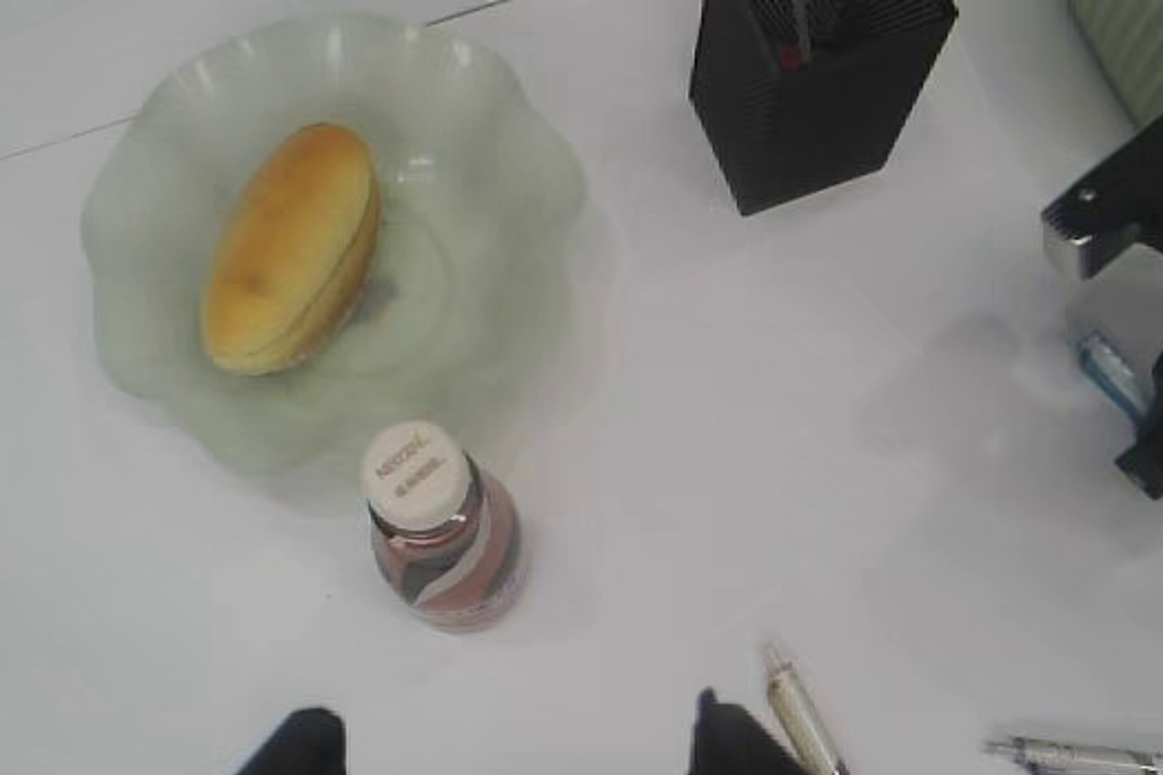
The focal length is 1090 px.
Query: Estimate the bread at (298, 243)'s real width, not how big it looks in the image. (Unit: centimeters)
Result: 6.2cm
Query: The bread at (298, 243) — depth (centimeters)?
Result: 45.8cm
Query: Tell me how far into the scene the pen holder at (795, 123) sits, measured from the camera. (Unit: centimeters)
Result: 45.2cm
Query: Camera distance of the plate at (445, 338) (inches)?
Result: 20.1in
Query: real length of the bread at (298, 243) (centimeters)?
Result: 11.6cm
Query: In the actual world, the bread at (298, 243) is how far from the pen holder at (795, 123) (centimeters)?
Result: 21.2cm
